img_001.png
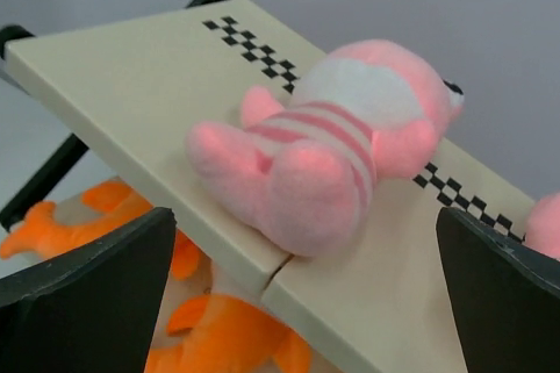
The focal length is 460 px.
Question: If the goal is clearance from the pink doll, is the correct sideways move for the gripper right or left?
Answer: left

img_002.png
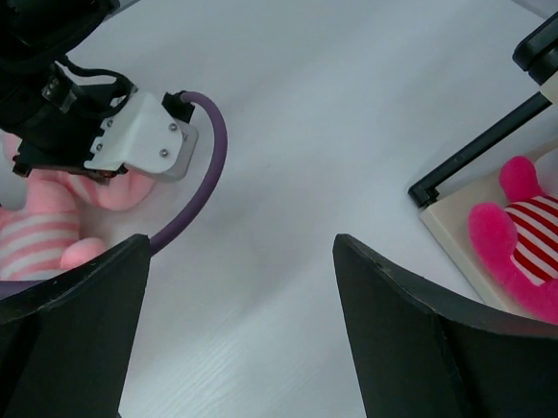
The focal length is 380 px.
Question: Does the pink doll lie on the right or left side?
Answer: right

